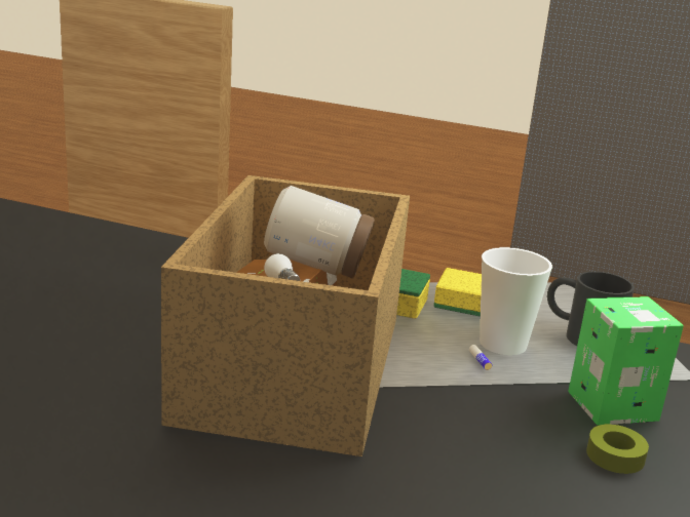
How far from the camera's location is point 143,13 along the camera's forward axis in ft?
8.915

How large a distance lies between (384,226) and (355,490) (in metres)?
0.366

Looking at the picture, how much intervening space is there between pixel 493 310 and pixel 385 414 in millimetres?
207

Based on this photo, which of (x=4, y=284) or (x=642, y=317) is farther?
(x=4, y=284)

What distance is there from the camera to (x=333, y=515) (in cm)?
75.6

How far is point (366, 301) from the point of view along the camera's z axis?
0.774 meters

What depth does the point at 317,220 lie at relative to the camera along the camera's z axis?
91.2 centimetres

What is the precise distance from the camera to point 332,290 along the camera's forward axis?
2.544 feet

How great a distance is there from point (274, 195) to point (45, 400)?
0.356 m

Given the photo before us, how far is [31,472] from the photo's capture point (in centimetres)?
78.1

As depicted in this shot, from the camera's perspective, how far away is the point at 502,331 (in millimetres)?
1035

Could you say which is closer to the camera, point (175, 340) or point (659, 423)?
point (175, 340)

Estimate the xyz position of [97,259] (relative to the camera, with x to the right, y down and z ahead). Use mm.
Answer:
(-347, 1, 1224)

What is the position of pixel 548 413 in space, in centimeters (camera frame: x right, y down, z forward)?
(22.1, 16.8, 93.6)

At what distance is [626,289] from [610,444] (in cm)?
26.6

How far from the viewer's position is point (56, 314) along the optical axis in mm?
1062

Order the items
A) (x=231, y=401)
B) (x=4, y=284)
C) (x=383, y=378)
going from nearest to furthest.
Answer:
(x=231, y=401)
(x=383, y=378)
(x=4, y=284)

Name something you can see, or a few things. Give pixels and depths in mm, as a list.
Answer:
- battery [481, 357]: 1019 mm
- box [624, 360]: 893 mm
- bulb [280, 268]: 888 mm
